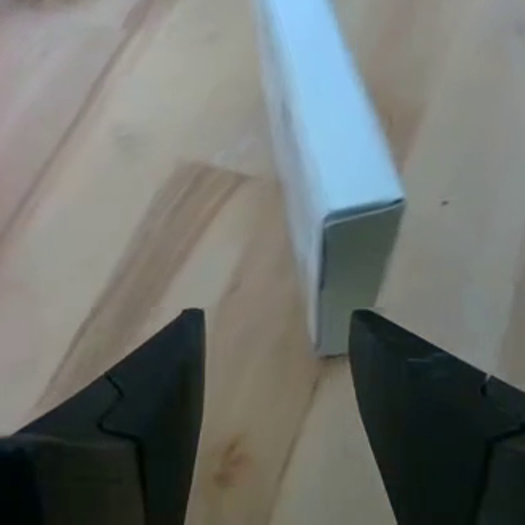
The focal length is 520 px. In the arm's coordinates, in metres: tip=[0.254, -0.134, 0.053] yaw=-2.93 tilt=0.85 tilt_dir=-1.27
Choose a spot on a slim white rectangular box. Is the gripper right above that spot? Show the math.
Slim white rectangular box: at (320, 157)
Where the gripper would land: (285, 396)
Error right in the image ≈ 0.010 m
Error up in the image ≈ 0.026 m
Image right, in the arm's axes = (cos(yaw), sin(yaw)) = (cos(-2.93), sin(-2.93)) = (-0.978, -0.210)
Image up, in the arm's axes = (-sin(yaw), cos(yaw)) = (0.210, -0.978)
Move = error right * image right + error up * image up = 0.010 * (-0.978, -0.210) + 0.026 * (0.210, -0.978) = (-0.004, -0.028) m
New position = tip + move = (0.254, -0.134) + (-0.004, -0.028) = (0.250, -0.162) m
Length of the move = sqrt((-0.004)^2 + (-0.028)^2) = 0.028 m
Lined up (within 0.02 m)? 0.028 >= 0.02, so no
